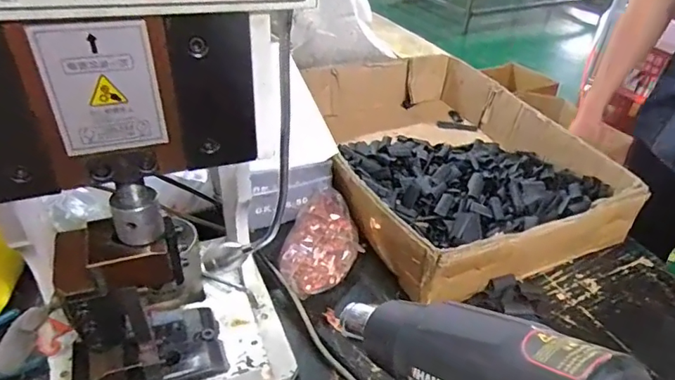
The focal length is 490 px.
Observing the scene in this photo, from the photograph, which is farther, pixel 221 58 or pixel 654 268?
pixel 654 268

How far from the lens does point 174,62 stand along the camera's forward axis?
317mm

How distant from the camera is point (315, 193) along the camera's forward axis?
73.8 cm

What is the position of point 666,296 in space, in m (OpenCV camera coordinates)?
(0.458, 0.148, 0.656)

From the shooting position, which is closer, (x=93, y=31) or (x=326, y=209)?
(x=93, y=31)

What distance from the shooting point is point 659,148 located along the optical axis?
2.932 feet

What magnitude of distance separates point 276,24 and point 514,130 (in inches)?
26.63

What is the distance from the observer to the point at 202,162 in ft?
1.189

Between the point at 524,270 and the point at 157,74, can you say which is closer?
the point at 157,74

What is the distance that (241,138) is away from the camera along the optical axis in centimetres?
36.4

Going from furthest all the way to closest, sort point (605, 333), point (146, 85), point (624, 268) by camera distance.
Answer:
1. point (624, 268)
2. point (605, 333)
3. point (146, 85)

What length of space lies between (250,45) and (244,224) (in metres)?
0.262

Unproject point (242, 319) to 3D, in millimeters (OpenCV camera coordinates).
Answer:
(-103, 142, 539)

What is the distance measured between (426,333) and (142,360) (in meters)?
0.286

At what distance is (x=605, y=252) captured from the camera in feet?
2.355

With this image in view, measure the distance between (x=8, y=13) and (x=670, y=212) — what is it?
116.5cm

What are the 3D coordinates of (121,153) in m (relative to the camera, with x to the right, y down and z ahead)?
(-0.143, -0.024, 0.340)

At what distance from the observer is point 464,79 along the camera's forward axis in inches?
39.94

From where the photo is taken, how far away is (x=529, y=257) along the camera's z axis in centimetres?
62.4

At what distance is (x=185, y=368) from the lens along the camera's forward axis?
0.479 metres

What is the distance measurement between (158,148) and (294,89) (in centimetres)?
44.8

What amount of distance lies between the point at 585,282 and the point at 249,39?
57.7 cm

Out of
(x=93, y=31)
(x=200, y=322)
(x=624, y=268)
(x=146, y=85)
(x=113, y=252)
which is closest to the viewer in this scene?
(x=93, y=31)
